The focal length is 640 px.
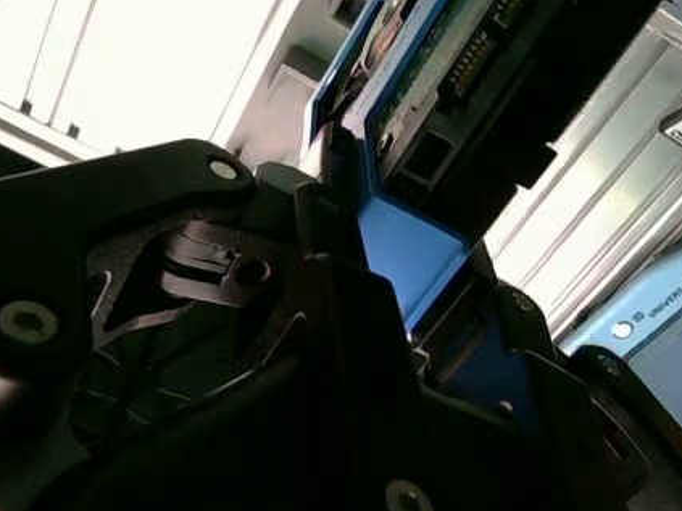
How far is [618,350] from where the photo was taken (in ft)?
1.834

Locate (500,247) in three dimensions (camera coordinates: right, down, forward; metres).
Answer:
(0.139, -0.007, 0.554)

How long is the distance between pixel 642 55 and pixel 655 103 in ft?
0.134

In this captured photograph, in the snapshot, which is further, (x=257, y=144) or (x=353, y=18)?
(x=257, y=144)

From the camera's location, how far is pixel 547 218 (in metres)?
0.539

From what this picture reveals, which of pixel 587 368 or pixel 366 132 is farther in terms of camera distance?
pixel 366 132

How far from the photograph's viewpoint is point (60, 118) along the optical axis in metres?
0.507

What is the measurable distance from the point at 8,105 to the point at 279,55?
223 mm

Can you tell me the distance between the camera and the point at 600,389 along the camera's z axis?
0.118 meters

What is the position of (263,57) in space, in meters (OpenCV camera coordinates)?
(-0.058, -0.150, 0.477)

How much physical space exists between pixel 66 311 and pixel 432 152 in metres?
0.081

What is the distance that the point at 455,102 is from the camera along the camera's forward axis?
12.7 cm

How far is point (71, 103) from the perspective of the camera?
500 millimetres

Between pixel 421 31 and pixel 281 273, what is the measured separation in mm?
75

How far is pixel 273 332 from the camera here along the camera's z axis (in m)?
0.101

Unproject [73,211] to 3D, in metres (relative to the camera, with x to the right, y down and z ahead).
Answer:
(-0.036, -0.006, 0.085)

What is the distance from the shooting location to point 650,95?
48.2 centimetres

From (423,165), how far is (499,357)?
1.66 inches

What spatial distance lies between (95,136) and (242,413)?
0.490 m

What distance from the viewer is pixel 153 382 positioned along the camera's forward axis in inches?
67.01

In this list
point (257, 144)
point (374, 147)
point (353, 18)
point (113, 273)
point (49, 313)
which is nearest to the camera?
point (49, 313)

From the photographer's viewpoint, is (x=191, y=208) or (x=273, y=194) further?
(x=273, y=194)

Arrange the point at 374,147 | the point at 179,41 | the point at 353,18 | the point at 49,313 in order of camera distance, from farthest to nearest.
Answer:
the point at 179,41
the point at 353,18
the point at 374,147
the point at 49,313
